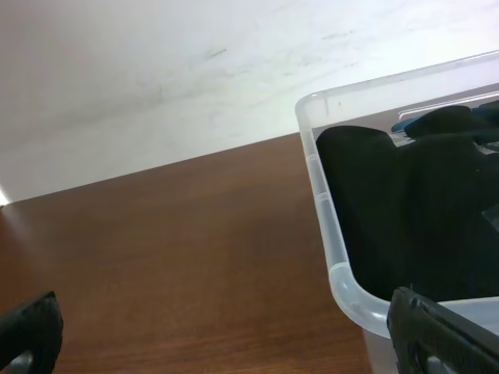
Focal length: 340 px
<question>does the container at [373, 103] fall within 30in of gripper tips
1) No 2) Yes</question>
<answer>2</answer>
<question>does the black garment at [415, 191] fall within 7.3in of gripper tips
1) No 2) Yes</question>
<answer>2</answer>
